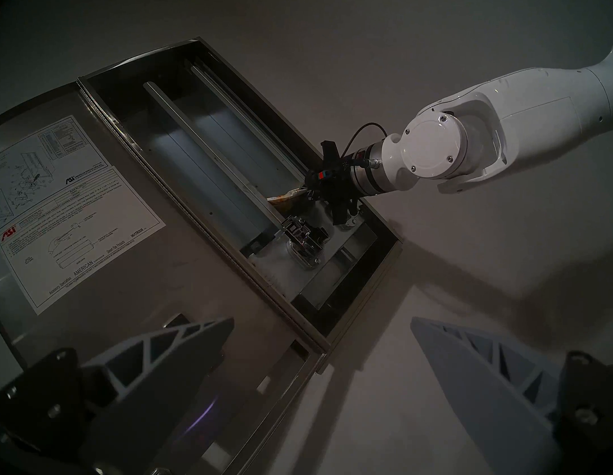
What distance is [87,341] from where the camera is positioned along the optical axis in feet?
0.97

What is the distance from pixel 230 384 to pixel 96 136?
1.468 feet

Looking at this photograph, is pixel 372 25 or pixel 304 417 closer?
pixel 304 417

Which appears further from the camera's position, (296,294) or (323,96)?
(323,96)

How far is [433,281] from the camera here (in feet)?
2.08

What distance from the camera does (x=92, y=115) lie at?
42.9 centimetres

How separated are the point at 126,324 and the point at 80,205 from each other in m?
0.19

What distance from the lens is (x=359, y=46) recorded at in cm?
66.9

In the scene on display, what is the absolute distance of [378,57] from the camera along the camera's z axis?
0.66m

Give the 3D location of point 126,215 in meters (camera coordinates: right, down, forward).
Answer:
(-0.265, -0.033, 0.389)

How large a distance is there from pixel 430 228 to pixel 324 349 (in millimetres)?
461

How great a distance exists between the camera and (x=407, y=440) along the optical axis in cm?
44.9

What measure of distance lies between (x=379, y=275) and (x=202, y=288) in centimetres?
31.5

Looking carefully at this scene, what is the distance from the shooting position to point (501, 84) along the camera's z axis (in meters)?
0.24

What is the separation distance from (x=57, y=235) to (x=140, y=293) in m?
0.14

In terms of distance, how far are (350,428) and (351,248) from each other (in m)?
0.32

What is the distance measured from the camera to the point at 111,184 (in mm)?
397

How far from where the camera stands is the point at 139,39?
23.90 inches

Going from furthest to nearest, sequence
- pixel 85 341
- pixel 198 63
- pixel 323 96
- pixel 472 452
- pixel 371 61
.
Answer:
1. pixel 323 96
2. pixel 371 61
3. pixel 198 63
4. pixel 472 452
5. pixel 85 341

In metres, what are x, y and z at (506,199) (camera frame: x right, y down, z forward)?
(0.508, -0.100, 0.637)

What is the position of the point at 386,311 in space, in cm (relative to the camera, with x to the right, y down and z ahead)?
(16.5, 15.4, 55.3)

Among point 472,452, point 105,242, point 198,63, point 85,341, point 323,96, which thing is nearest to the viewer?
point 85,341
